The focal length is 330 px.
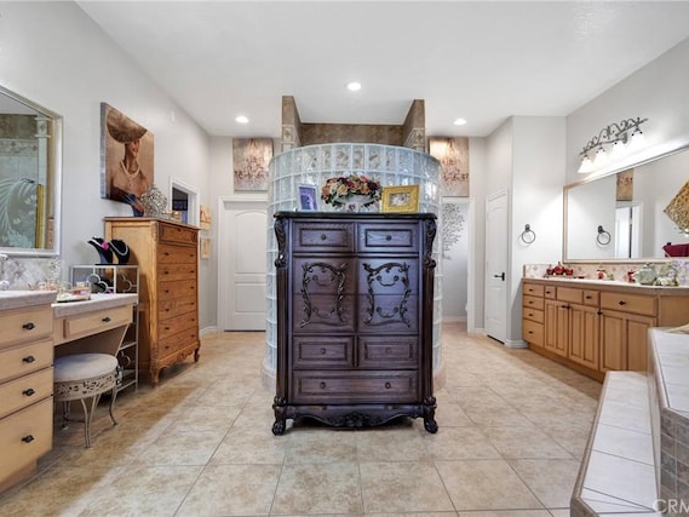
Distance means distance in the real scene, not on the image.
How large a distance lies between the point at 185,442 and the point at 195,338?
1.67m

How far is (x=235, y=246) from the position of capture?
16.9 feet

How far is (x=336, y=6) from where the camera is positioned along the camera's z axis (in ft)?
8.25

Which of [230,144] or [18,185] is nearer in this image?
[18,185]

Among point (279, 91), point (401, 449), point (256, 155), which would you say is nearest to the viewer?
point (401, 449)

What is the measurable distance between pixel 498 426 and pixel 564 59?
3.31 meters

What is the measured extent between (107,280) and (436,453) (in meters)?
2.68

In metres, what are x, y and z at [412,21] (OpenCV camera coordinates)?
(0.55, -1.91, 2.64)

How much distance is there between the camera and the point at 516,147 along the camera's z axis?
425 cm

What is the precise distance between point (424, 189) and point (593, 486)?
2181 mm

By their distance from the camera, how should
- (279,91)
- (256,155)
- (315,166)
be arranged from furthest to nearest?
(256,155) → (279,91) → (315,166)

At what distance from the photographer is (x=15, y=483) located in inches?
62.7

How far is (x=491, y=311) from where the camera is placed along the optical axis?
477 centimetres

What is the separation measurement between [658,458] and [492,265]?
12.8 ft

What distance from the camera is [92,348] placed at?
8.04ft

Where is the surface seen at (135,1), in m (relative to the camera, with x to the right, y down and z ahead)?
(-1.56, -1.92, 2.50)

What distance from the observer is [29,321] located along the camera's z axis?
1.56m

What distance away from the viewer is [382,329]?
82.7 inches

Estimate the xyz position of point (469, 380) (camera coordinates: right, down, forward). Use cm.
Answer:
(116, 113, 303)

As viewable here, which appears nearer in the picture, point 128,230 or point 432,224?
point 432,224

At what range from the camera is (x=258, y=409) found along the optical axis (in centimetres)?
246

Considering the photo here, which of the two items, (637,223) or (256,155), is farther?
(256,155)

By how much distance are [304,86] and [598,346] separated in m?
3.95
